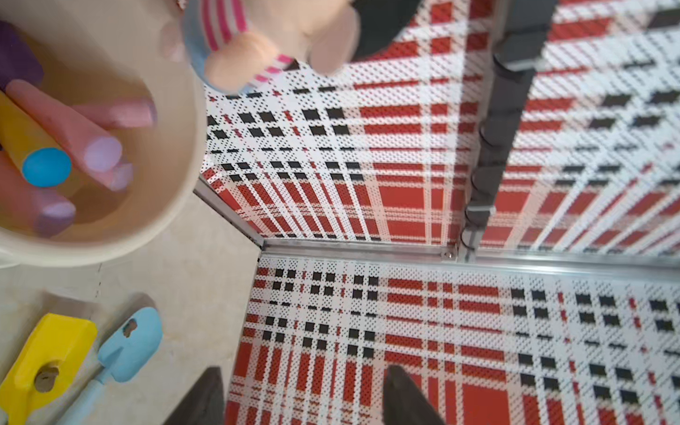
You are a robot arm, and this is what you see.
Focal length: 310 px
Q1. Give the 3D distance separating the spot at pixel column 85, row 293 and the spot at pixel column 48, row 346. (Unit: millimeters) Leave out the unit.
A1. 63

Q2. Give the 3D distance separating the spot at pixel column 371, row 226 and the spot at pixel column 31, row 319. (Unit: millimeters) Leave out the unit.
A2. 542

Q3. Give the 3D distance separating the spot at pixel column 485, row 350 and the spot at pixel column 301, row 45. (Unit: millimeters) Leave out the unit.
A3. 631

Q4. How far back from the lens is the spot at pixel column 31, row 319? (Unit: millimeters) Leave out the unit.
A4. 293

